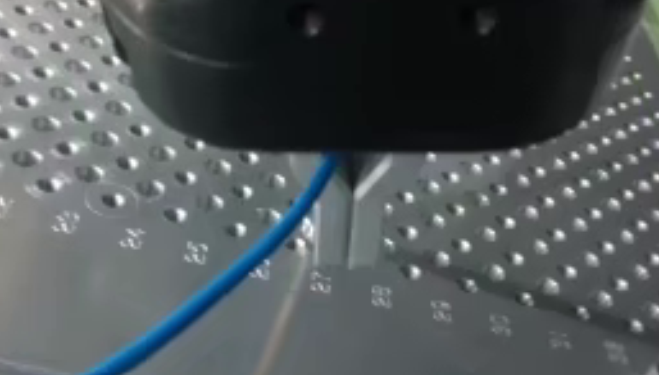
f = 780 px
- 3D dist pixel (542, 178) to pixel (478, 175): 1.2 inches
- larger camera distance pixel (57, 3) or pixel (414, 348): pixel (57, 3)
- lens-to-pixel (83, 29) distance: 12.4 inches
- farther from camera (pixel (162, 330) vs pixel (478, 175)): pixel (478, 175)
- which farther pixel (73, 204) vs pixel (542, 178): pixel (542, 178)
